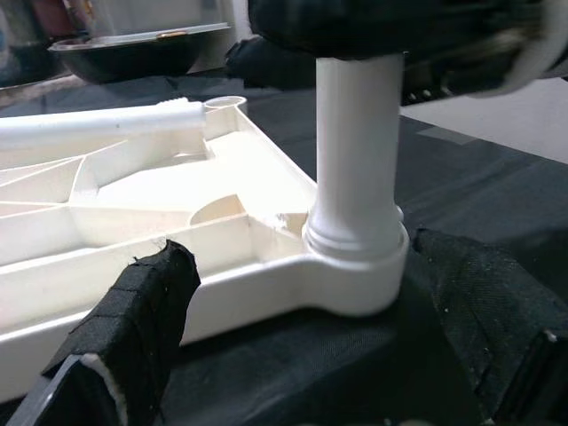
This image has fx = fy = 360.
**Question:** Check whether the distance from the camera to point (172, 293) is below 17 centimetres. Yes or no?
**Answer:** yes

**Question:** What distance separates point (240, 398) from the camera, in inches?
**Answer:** approximately 6.2 inches

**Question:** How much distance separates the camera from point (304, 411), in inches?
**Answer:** approximately 6.1 inches

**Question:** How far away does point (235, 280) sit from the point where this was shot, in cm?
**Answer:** approximately 17.0 centimetres

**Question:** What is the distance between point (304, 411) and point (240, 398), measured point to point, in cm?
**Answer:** approximately 2.8 centimetres

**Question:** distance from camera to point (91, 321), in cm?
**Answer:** approximately 6.5 centimetres

